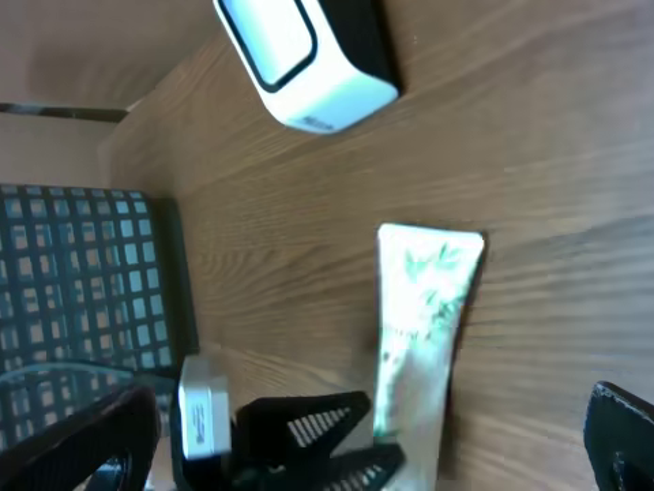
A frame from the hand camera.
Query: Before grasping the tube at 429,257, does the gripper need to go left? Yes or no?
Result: no
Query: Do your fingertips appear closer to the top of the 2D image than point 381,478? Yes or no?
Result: Yes.
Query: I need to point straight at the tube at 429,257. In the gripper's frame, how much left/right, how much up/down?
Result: Move 38 millimeters to the right and 58 millimeters down.
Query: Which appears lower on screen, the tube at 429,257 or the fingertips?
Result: The fingertips are lower in the camera image.
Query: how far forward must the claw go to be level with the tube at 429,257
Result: 191 millimeters ahead.
